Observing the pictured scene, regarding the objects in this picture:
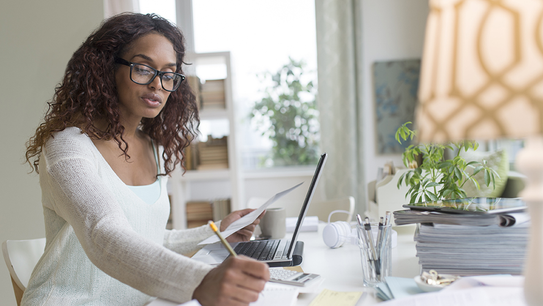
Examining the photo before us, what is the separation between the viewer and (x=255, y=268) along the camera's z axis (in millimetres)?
646

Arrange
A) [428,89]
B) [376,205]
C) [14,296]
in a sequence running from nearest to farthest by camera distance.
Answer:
[428,89], [376,205], [14,296]

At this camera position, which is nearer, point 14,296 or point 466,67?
point 466,67

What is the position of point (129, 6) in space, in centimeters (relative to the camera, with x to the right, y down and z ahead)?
(-122, -125, 329)

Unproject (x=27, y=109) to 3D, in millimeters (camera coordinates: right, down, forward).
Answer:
(-1350, -241, 2129)

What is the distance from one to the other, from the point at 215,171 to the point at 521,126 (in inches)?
110

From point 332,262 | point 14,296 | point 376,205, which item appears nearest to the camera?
point 332,262

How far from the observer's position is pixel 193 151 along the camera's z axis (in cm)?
311

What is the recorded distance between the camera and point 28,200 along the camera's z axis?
2.09m

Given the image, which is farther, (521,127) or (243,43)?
(243,43)

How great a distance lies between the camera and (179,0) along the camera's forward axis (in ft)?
12.4

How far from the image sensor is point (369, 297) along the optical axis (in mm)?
744

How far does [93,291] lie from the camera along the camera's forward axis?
103cm

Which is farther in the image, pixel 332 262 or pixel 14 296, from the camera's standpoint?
pixel 14 296

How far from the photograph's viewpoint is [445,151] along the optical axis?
109 inches

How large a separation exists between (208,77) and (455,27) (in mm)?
3389

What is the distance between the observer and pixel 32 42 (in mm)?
2148

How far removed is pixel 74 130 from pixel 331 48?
2.76 m

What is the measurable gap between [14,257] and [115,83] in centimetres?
64

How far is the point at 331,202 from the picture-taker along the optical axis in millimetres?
2143

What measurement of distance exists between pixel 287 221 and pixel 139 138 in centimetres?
71

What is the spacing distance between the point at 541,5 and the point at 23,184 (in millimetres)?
2372

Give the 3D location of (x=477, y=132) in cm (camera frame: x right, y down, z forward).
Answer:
(22, -2, 41)
